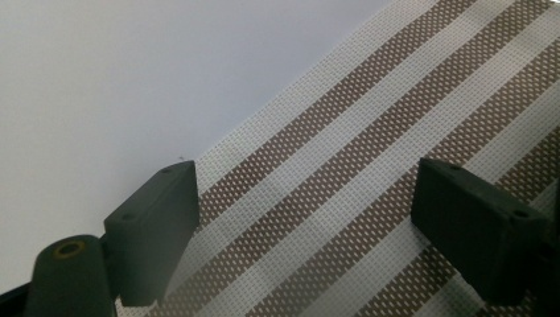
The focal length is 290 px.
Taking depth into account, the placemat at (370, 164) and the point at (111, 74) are 13.3 cm apart.
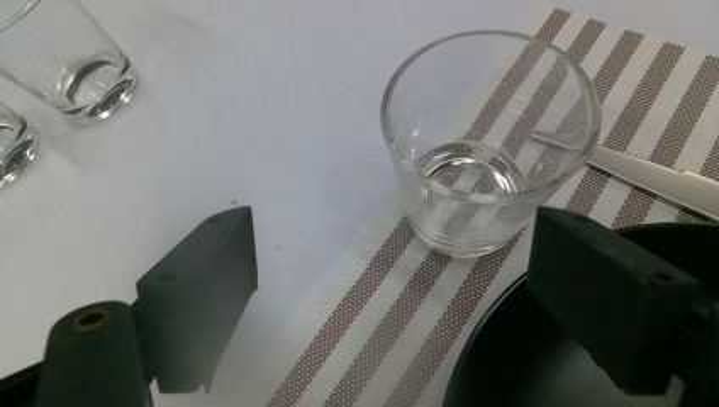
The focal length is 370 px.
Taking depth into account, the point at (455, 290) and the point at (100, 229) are 22.4 cm apart.
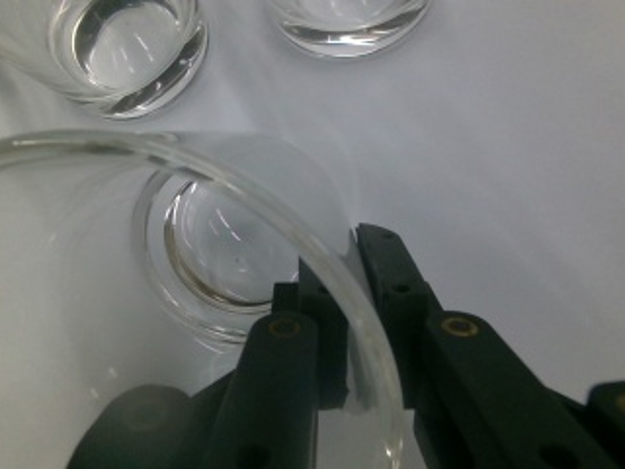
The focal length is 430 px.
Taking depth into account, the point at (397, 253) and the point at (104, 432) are 6.5 cm apart.
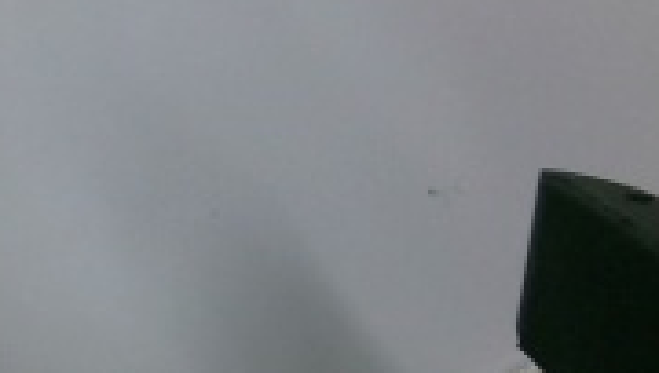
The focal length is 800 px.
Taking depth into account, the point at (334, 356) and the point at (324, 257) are 1.9 cm apart.
